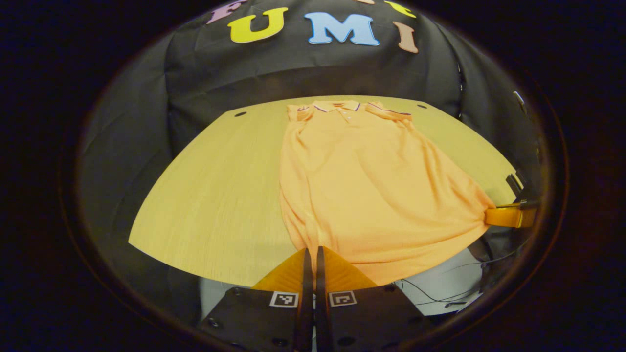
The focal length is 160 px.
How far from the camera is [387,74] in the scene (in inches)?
23.33

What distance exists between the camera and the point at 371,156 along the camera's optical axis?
269 millimetres

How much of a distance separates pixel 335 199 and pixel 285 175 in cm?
9.2

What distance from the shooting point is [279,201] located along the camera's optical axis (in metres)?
0.212

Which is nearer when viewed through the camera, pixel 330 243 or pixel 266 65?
pixel 330 243

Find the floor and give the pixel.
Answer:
(430,293)

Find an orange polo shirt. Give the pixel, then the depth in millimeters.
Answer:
(367, 186), 218 millimeters

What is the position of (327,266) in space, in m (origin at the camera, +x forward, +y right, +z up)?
(0.107, 0.011, -0.079)

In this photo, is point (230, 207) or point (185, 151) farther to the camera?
point (185, 151)

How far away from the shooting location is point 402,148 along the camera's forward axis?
0.281 metres

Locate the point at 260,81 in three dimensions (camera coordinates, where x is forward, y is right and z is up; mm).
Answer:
(638, -280, 589)

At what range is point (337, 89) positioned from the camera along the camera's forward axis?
2.270 feet

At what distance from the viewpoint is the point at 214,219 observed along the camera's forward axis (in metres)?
0.191

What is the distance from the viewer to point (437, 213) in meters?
0.162

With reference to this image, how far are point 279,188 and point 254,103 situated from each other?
2.501 ft

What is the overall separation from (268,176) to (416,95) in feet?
3.244

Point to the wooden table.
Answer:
(220, 195)

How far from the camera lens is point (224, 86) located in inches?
24.14

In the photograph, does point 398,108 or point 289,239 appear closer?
point 289,239

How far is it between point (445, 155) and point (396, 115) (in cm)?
20.1
